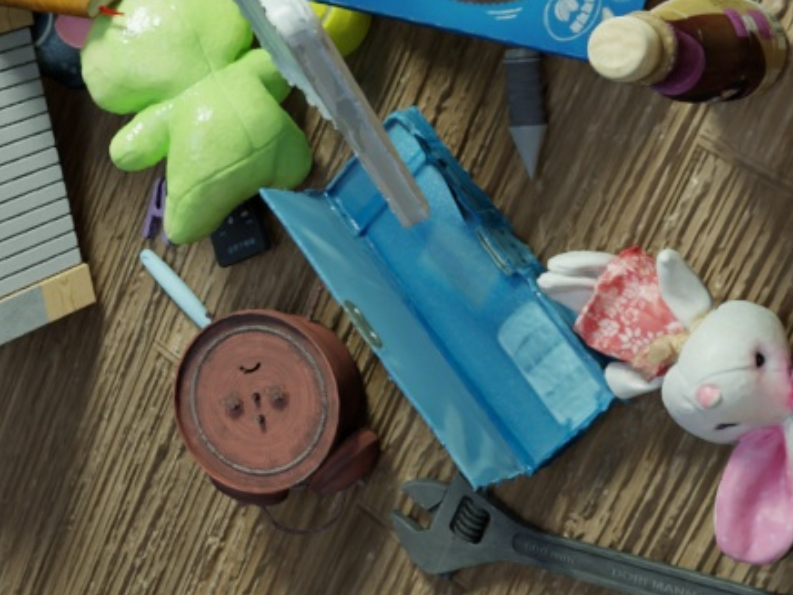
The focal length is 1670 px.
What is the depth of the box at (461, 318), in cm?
102.4
